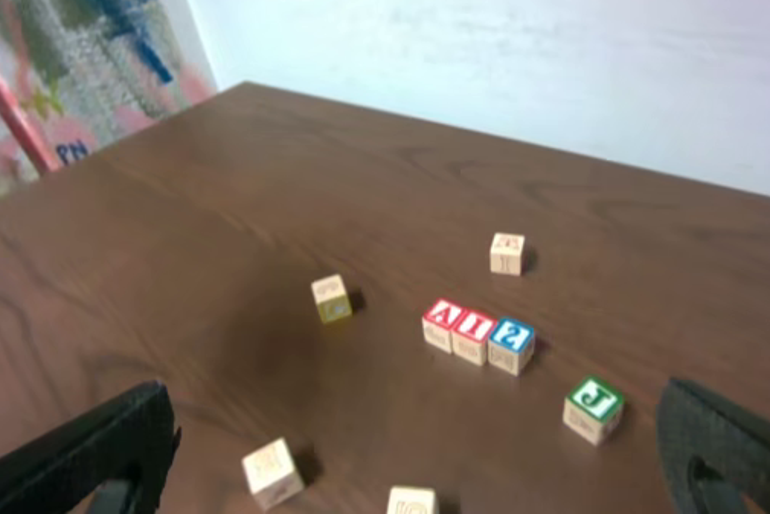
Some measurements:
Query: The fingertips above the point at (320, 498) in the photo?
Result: Yes
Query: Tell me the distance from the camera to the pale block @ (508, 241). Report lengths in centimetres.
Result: Roughly 50.0 cm
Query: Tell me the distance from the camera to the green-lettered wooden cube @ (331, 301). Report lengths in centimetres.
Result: Roughly 47.0 cm
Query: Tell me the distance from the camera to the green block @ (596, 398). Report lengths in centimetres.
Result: Roughly 35.4 cm
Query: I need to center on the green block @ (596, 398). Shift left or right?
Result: Right
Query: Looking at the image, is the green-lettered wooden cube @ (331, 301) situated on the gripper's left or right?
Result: Left
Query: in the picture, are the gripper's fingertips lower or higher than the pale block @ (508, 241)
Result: Lower
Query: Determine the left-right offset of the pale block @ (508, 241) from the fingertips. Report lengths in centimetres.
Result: Right 9.9 cm
